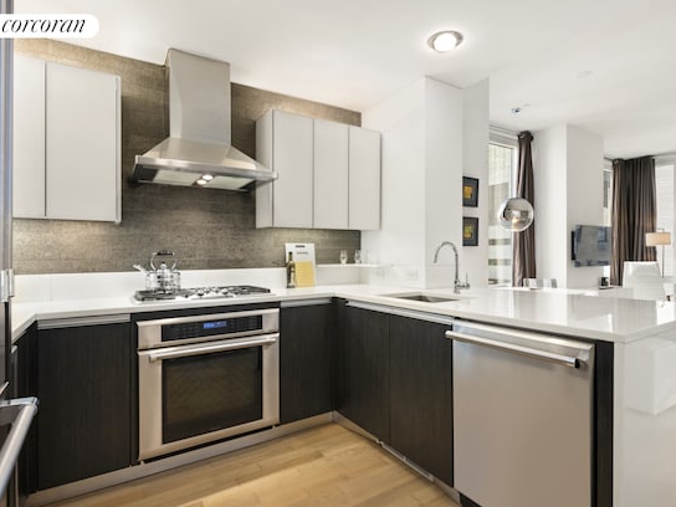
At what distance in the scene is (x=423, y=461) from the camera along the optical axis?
80.8 inches

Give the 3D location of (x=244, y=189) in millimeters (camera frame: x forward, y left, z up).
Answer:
(3153, 716, 493)

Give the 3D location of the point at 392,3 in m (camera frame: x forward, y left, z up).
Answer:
(2.16, -0.29, 1.35)

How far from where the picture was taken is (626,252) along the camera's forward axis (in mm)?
6649

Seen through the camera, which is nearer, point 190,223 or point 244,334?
point 244,334

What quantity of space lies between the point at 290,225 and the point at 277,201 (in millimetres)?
198

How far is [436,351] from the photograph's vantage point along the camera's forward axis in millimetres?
1963

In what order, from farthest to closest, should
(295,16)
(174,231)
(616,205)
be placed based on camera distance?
(616,205), (174,231), (295,16)

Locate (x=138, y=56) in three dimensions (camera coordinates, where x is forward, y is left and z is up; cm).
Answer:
(280, 133, 132)

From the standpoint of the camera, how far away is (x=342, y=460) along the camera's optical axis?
7.69 feet

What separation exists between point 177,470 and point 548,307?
218 cm

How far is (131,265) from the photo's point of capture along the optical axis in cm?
278

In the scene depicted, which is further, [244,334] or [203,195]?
[203,195]

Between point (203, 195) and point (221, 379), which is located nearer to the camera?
point (221, 379)

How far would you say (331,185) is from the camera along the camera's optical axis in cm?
323

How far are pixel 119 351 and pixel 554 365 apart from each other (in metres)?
2.05

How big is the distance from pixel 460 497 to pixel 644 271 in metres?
5.23

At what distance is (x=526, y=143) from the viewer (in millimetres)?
5197

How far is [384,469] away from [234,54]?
2771 mm

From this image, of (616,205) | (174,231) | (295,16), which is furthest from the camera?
(616,205)

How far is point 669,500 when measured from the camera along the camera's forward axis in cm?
137

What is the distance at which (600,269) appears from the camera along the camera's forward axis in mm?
5566

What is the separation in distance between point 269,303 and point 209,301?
369 mm
